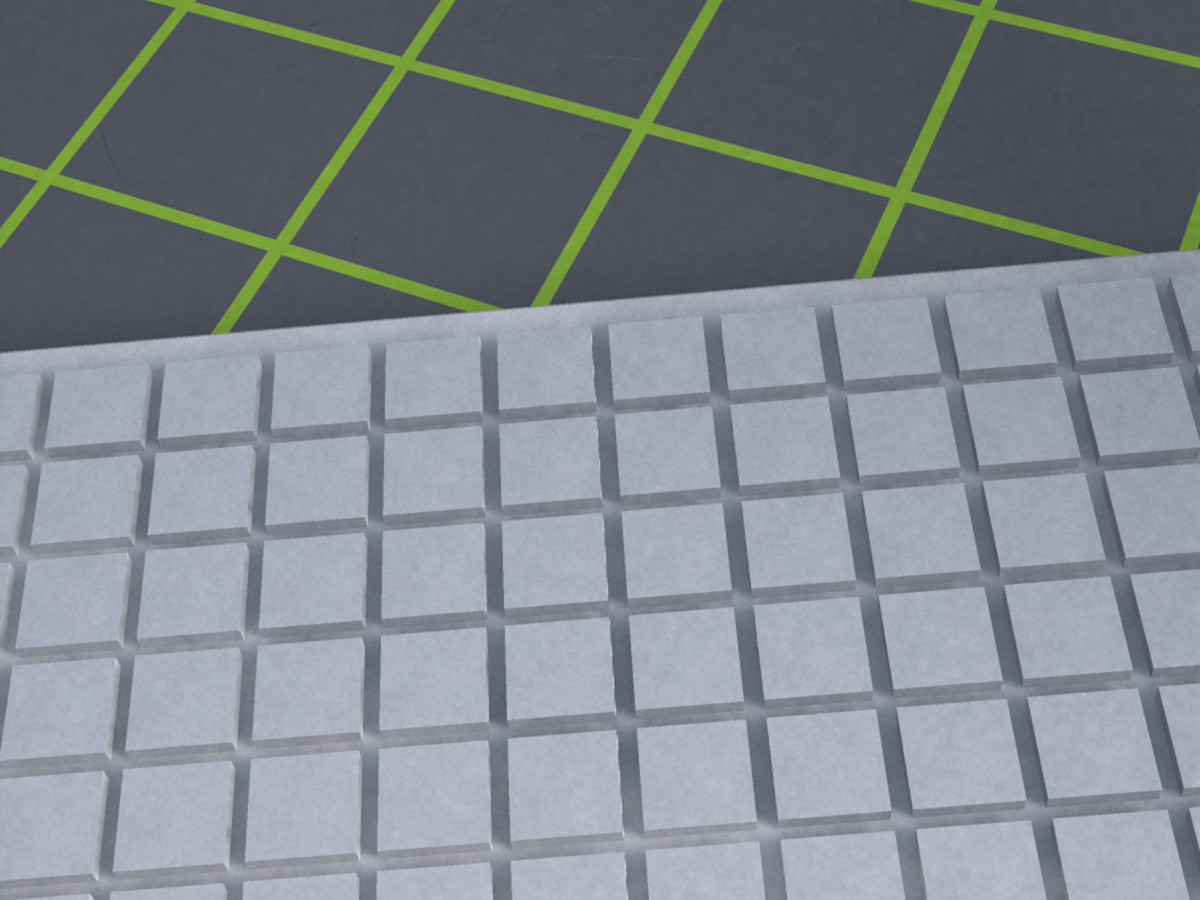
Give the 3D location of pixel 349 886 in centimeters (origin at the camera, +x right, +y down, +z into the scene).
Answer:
(-3.5, 6.1, 26.1)

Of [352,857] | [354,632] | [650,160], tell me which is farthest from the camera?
[650,160]

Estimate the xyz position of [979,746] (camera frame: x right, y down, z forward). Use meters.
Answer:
(0.054, 0.043, 0.267)

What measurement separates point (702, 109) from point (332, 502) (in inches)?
4.72

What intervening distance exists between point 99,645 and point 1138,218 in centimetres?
19.9

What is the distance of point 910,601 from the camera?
11.07 inches

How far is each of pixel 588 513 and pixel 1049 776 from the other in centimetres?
8.2

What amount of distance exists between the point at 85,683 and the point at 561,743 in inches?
2.91

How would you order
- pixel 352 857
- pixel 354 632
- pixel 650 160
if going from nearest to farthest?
pixel 352 857
pixel 354 632
pixel 650 160

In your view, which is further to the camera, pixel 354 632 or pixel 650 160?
pixel 650 160

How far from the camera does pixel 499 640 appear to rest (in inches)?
11.25

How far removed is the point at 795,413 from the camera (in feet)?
0.993

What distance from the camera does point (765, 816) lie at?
266 millimetres

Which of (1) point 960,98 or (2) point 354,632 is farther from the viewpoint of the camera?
(1) point 960,98

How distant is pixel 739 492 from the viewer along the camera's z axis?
0.977ft

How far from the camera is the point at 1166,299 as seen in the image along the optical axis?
31.4 centimetres

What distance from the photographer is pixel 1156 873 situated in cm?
25.4

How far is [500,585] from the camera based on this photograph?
29.1 centimetres

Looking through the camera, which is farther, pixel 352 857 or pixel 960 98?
pixel 960 98

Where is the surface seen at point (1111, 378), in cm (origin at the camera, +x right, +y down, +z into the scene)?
(8.3, -1.2, 30.2)

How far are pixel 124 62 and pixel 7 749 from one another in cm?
16.7

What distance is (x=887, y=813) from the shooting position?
26.3 centimetres

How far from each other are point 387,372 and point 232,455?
2.9 cm
